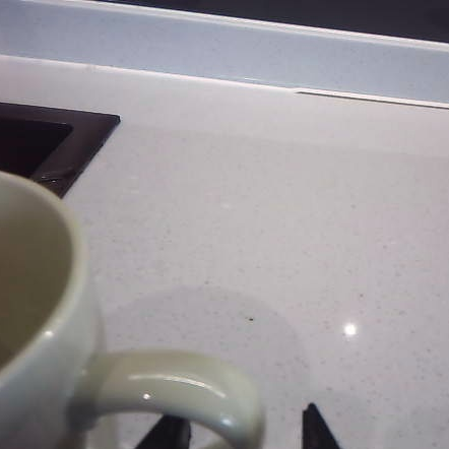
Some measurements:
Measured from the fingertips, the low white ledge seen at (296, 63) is 389 millimetres away.
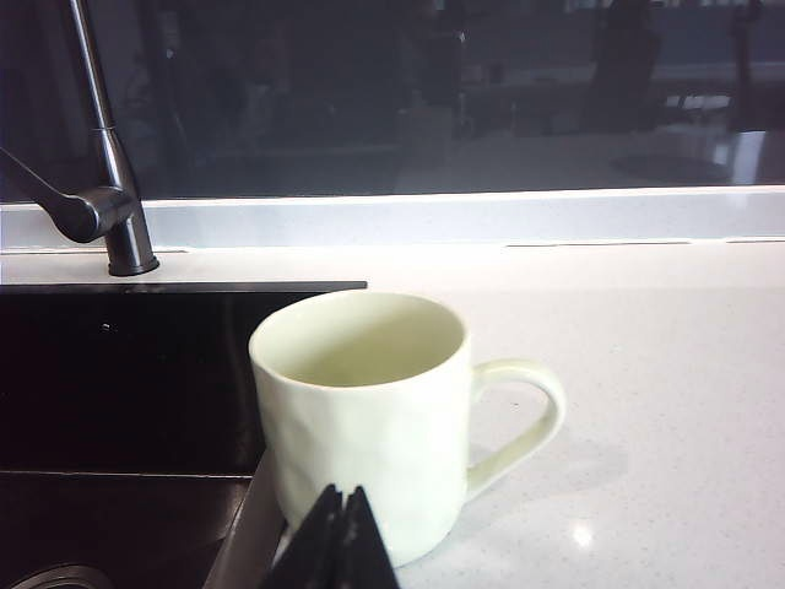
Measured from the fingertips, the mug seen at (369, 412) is 96 millimetres away.
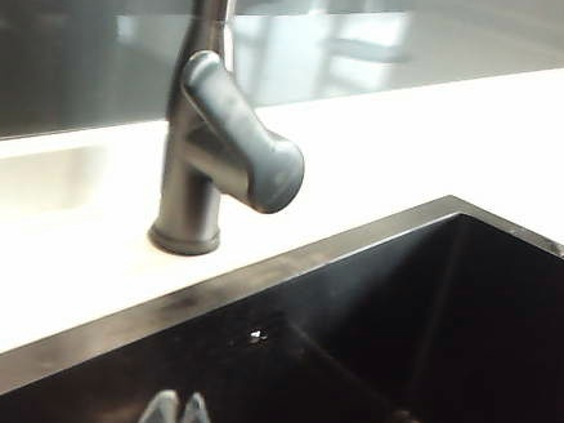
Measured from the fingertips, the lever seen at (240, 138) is 195 millimetres away.
